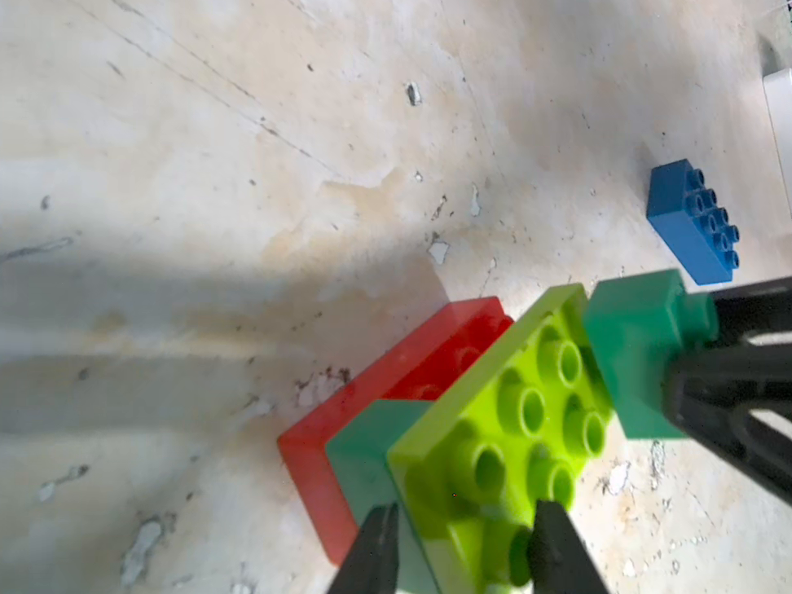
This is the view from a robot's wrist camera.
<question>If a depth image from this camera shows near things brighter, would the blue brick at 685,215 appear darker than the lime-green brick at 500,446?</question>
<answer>yes</answer>
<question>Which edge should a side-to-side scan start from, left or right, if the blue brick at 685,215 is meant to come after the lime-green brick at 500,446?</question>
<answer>left</answer>
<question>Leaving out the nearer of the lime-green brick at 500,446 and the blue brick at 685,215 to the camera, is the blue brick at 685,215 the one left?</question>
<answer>yes</answer>
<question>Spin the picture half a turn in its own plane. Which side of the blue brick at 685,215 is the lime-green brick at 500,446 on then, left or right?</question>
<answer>right</answer>
